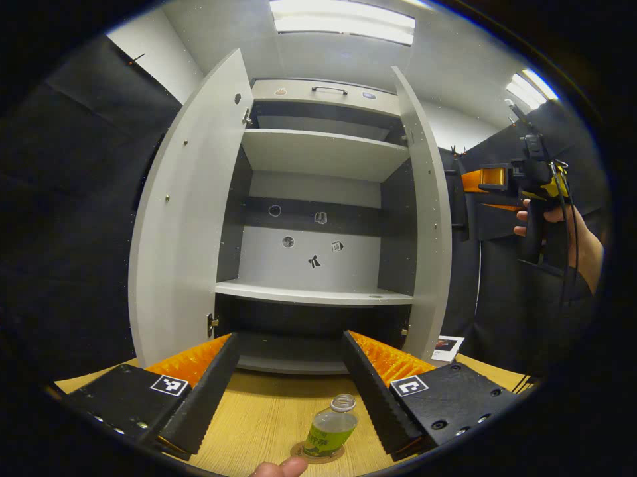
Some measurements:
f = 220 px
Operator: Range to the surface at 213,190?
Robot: Depth: 337 mm.
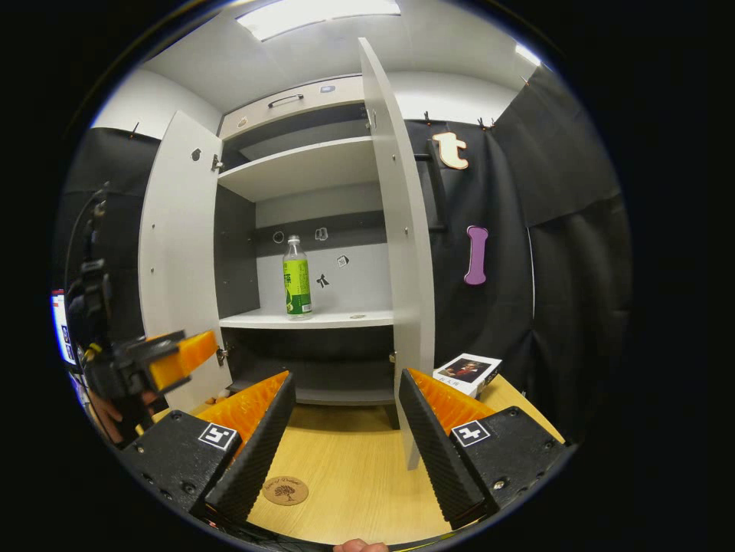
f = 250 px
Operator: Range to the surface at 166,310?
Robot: Depth: 357 mm.
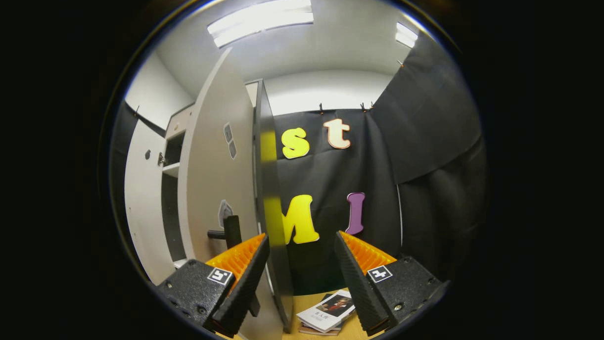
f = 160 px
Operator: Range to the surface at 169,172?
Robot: Depth: 444 mm.
